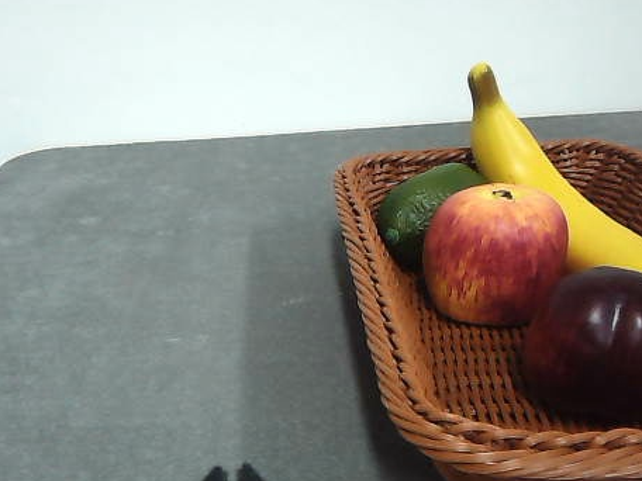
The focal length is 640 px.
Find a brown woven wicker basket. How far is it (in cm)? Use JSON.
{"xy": [518, 460], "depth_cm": 19.9}
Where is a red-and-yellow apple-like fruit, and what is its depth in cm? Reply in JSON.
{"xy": [496, 239], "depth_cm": 30.6}
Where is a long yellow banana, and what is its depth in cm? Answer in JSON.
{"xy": [508, 154], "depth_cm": 37.7}
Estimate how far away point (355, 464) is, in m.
0.280
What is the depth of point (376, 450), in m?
0.286
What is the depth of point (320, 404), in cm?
31.5
